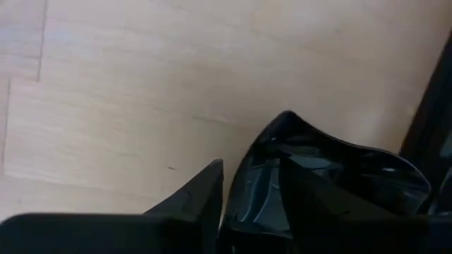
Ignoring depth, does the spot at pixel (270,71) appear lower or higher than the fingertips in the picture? higher
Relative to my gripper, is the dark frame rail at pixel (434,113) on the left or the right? right
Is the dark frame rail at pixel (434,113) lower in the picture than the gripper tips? no
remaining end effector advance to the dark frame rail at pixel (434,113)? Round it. approximately 0.02 m
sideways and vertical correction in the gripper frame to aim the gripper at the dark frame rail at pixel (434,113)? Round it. right 0.10 m, up 0.02 m
